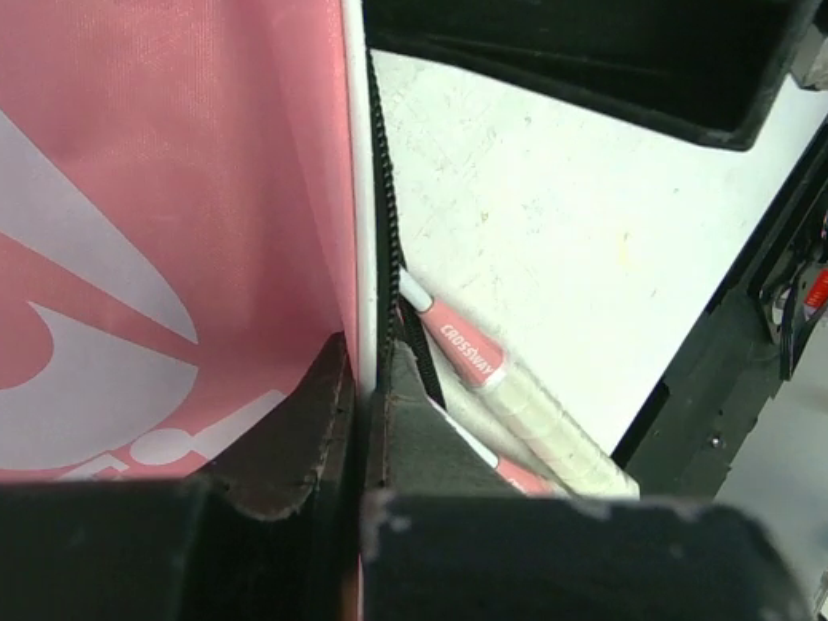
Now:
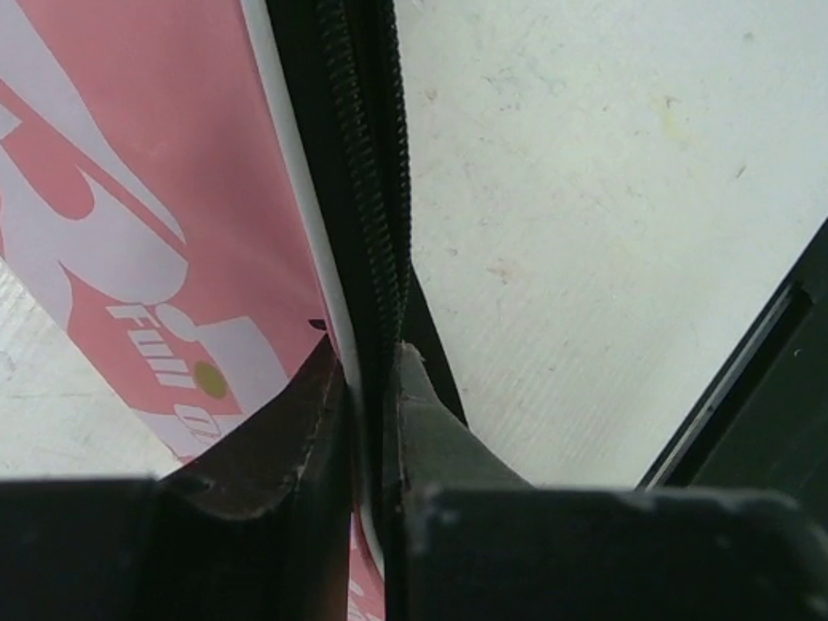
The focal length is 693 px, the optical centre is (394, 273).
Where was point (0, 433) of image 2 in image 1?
hidden
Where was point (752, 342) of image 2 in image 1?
[634, 426]
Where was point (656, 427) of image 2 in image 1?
hidden
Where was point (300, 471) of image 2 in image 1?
on the gripper
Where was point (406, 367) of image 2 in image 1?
on the gripper
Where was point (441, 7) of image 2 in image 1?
[505, 140]
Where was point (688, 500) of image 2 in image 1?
on the gripper
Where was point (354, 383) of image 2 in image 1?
on the gripper
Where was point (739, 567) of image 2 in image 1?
on the gripper
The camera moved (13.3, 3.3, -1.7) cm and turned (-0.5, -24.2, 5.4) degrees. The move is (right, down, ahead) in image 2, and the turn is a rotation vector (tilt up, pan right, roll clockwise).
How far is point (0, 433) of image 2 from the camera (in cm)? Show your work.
In image 1: hidden, so can't triangulate
Depth by eye ≈ 24.4 cm
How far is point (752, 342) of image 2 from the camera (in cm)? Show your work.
In image 1: (634, 426)
Lens distortion: small
Without the rotation = (634, 426) rotated by (0.5, 24.2, -5.4) degrees = (1065, 418)
Disparity in x = 1065 − 752 = 313 px
Pixels from centre = 1065 − 394 = 671 px
Depth = (focal length × move right − pixels from centre × move ahead) ÷ disparity = (693 × 13.3 − 671 × (-1.7)) ÷ 313 = (9216.9 − (-1140.7)) ÷ 313 = 10357.6 ÷ 313 = 33.1 cm
